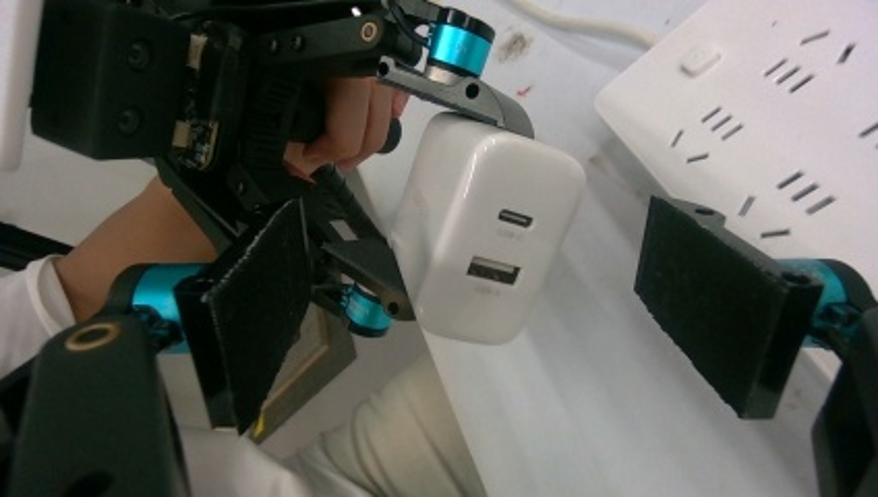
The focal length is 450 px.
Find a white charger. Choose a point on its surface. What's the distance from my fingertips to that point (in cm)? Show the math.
Where the fingertips would meet: pixel (474, 274), depth ≈ 11.2 cm
White charger: pixel (495, 187), depth ≈ 9.4 cm
Ahead = object depth - fingertip depth = 9.4 - 11.2 = -1.8 cm
Right of the fingertips ≈ 0.3 cm
Down from the fingertips ≈ -1.9 cm
Total distance = sqrt(ahead^2 + right^2 + down^2) = sqrt((-1.8)^2 + 0.3^2 + (-1.9)^2) = 2.6 cm
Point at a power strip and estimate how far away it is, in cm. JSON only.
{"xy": [740, 108], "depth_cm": 16.9}
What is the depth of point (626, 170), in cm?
22.7
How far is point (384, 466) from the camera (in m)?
0.41
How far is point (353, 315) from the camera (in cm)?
13.7
